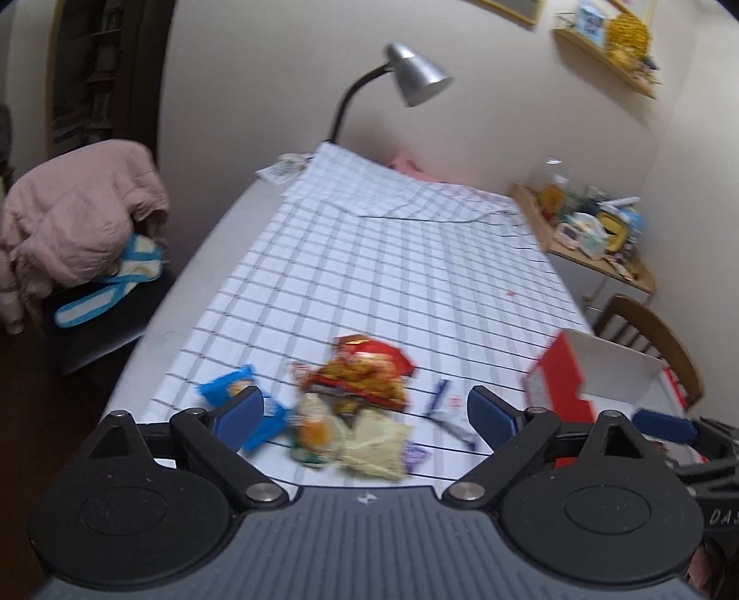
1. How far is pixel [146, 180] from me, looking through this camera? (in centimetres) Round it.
around 81 centimetres
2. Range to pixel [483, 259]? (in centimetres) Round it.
around 74 centimetres
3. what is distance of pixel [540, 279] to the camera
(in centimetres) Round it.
around 75 centimetres
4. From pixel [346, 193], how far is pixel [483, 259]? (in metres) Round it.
around 0.36 metres
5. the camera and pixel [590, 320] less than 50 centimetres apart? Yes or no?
no
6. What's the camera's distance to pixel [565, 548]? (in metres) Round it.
around 0.04 metres
